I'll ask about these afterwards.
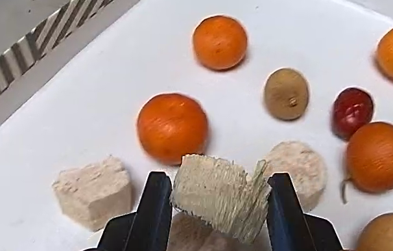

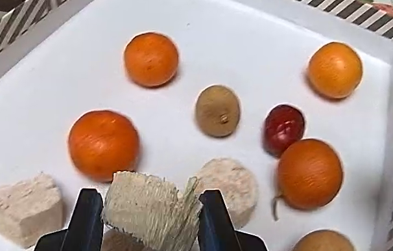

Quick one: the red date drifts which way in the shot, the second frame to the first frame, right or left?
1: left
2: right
2
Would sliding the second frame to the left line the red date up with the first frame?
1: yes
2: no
2
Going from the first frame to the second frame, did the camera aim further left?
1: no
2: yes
1
